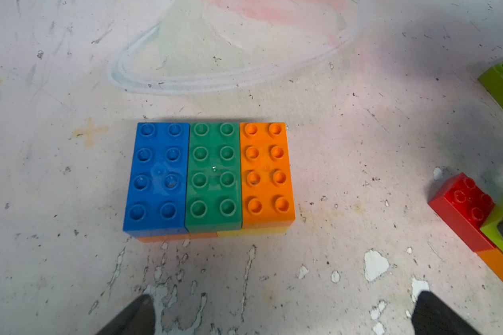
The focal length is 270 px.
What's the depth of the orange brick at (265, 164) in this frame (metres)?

0.172 m.

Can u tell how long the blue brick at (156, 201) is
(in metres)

0.064 m.

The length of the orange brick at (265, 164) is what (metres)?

0.064 m.

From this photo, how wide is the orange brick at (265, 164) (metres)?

0.030 m.

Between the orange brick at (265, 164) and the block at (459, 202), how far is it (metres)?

0.149 m.

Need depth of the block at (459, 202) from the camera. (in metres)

0.201 m.

